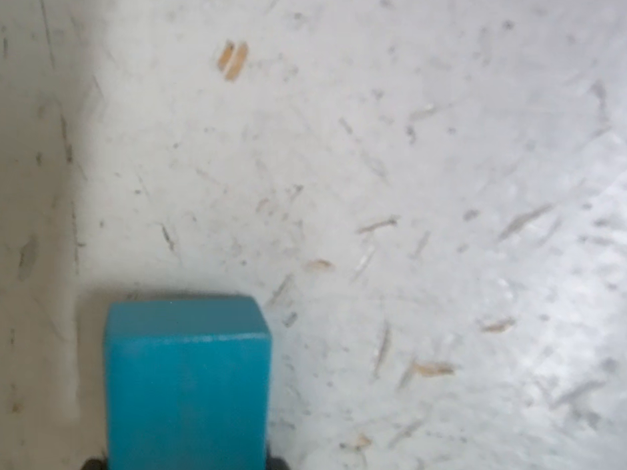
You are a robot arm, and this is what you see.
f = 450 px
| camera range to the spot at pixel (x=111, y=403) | 7.1 cm |
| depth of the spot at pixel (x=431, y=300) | 9.2 cm |
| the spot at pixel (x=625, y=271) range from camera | 9.1 cm |
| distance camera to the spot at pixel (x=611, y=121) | 8.5 cm |
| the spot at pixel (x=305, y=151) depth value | 8.4 cm |
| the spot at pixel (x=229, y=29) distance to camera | 7.8 cm |
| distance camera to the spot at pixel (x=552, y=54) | 8.1 cm |
